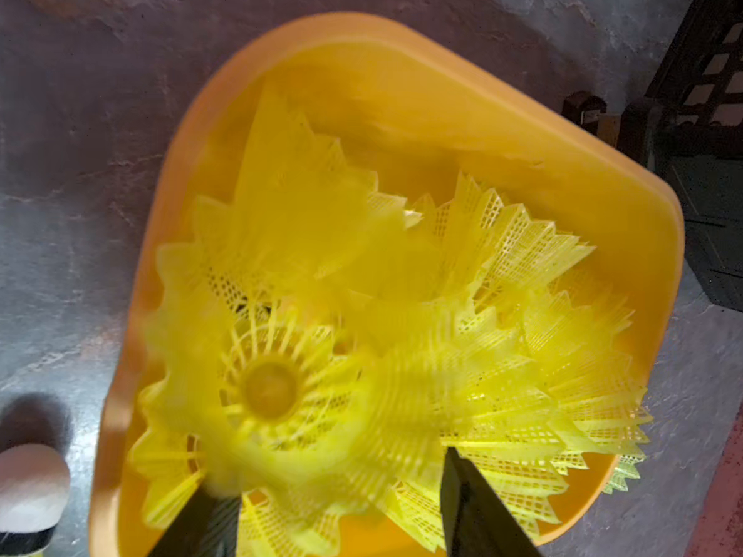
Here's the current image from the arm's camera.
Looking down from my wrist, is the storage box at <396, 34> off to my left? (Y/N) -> N
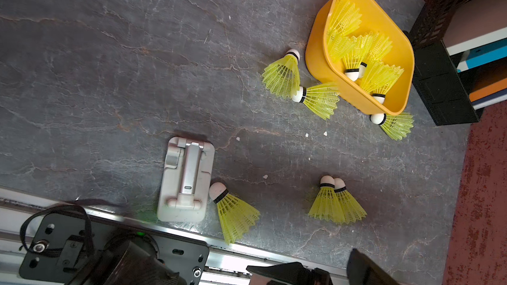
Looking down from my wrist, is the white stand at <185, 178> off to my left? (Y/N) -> Y
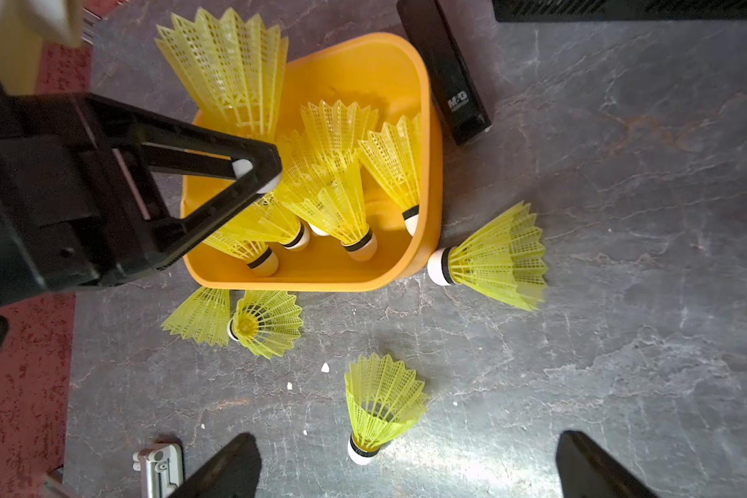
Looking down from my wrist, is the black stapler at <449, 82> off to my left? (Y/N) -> N
